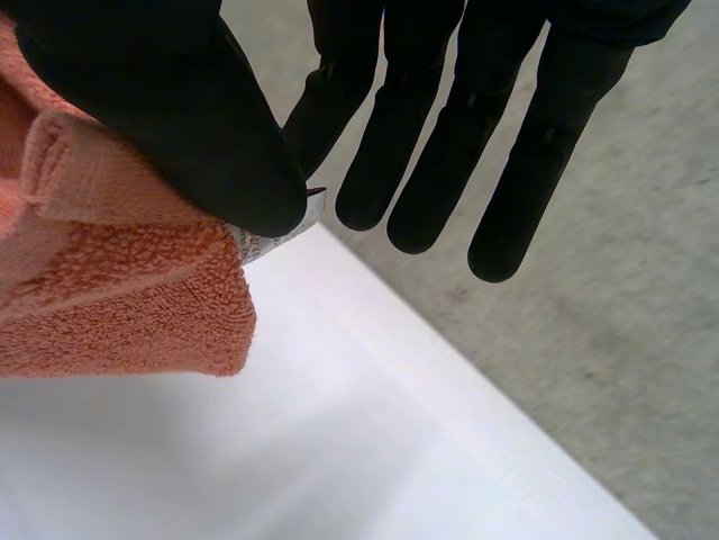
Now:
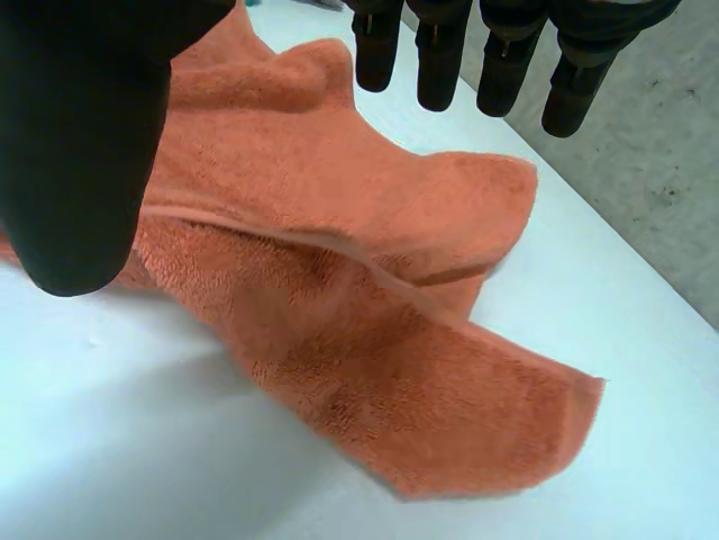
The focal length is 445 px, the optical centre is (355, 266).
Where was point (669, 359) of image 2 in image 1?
[455, 445]
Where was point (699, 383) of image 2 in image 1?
[481, 461]
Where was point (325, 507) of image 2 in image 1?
out of view
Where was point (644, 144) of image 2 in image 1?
[436, 253]
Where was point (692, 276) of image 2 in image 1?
[488, 358]
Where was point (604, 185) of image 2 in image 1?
[415, 286]
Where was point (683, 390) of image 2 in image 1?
[463, 473]
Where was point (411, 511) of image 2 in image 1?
out of view
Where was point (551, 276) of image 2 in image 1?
[347, 390]
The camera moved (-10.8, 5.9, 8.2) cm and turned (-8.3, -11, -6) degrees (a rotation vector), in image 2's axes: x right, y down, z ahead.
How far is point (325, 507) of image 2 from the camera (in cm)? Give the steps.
In image 1: out of view, so can't triangulate
Depth by eye ≈ 18.1 cm
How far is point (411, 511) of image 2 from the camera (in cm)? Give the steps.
In image 1: out of view, so can't triangulate
Depth by eye ≈ 19.8 cm
